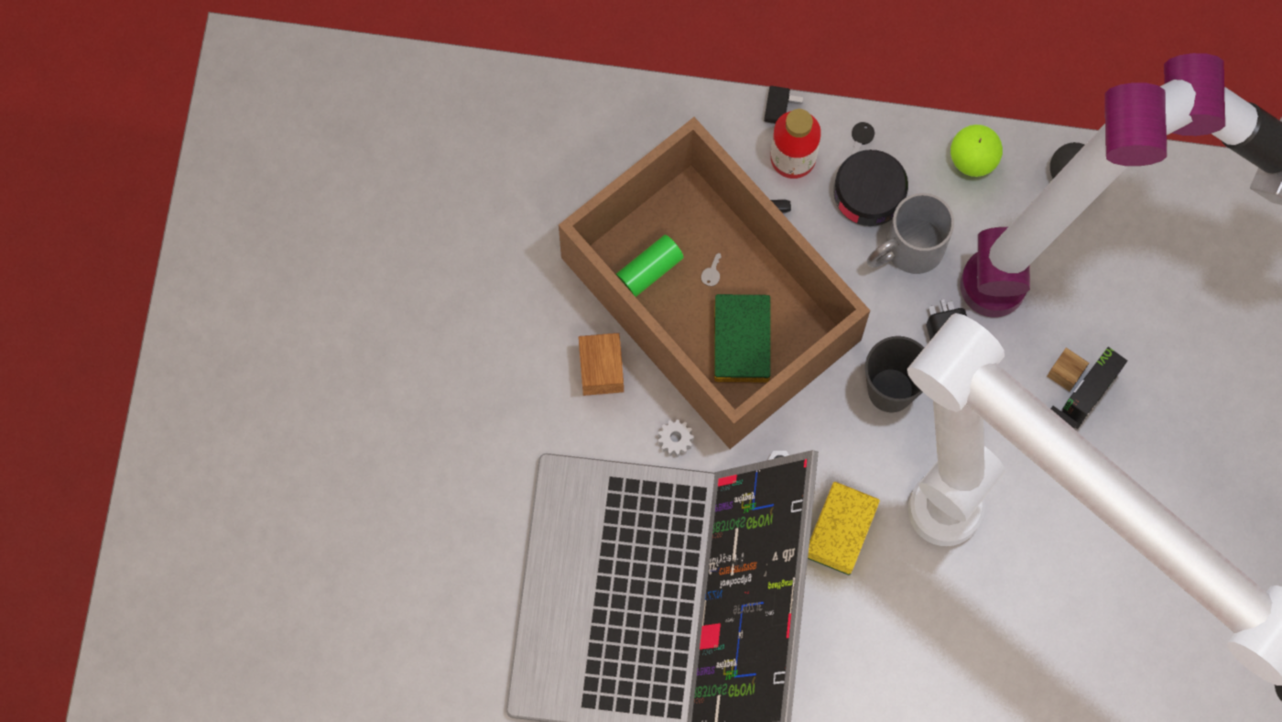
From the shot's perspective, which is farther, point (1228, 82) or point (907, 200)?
point (1228, 82)

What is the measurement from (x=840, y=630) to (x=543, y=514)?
1.170 ft

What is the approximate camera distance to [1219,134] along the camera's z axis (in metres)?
2.56

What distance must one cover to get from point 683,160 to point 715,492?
0.39 metres

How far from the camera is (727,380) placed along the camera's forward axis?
2958 mm

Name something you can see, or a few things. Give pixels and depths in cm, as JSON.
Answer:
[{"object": "cube", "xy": [1068, 369], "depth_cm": 294.0}]

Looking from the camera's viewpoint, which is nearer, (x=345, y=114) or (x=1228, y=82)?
(x=345, y=114)

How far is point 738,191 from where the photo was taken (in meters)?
2.94

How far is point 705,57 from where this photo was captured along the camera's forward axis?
3.94m

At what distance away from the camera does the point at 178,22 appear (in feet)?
12.96

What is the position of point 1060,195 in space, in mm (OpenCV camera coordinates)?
(430, -169, 2654)

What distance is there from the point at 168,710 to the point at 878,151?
1.03 m

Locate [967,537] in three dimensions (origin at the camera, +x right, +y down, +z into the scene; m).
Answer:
(0.365, 0.197, 2.895)

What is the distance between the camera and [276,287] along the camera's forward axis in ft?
9.84

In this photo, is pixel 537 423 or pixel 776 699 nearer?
pixel 776 699

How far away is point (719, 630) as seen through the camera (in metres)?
2.84

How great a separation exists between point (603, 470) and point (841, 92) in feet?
3.86

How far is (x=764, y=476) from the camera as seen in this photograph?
2841 mm
